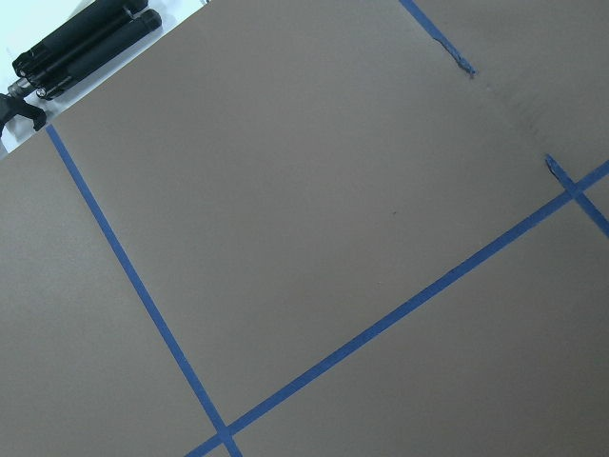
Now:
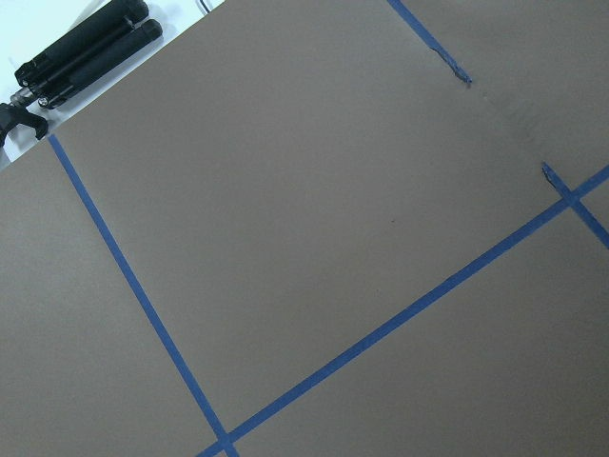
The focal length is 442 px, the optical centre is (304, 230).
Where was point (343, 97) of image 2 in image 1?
[344, 88]
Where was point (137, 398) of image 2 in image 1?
[136, 391]
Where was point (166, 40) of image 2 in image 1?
[165, 30]
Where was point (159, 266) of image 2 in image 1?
[158, 258]
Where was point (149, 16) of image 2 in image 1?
[149, 6]
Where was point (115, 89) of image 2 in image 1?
[114, 80]
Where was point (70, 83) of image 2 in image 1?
[69, 74]
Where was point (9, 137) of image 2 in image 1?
[6, 128]
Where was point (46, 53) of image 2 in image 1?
[44, 43]
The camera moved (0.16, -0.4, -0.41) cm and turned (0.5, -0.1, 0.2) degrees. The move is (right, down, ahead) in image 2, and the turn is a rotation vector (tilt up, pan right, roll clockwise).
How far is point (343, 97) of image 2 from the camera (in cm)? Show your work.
In image 1: (344, 88)
Lens distortion: small
Without the rotation = (344, 88) rotated by (-0.5, 0.1, -0.2) degrees = (344, 92)
Parallax in y = 92 - 97 = -5 px, too small to triangulate
Estimated depth ≈ 46.6 cm
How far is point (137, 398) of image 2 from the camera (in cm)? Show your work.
In image 1: (136, 391)
Lens distortion: small
Without the rotation = (136, 391) rotated by (-0.5, 0.1, -0.2) degrees = (137, 396)
Parallax in y = 396 - 398 = -2 px, too small to triangulate
Estimated depth ≈ 45.3 cm
